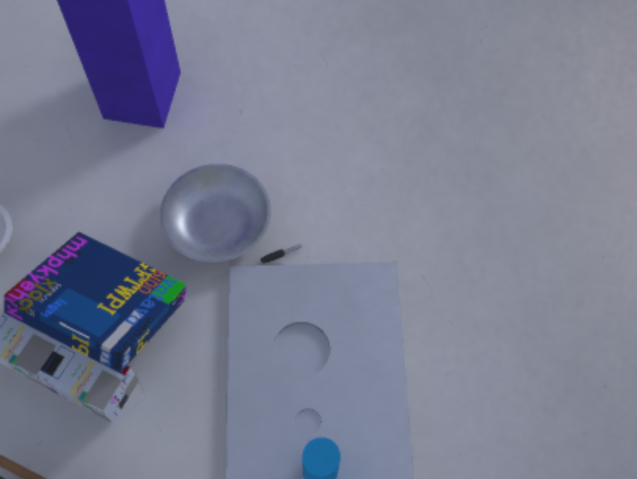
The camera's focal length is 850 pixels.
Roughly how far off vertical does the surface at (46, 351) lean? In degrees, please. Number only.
90
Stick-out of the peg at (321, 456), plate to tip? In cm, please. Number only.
6
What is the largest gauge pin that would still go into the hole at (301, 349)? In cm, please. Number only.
5
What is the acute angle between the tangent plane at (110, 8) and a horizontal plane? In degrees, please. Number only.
90
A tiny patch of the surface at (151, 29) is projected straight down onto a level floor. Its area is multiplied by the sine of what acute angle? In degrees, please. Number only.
0
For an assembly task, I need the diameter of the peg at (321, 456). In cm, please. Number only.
3
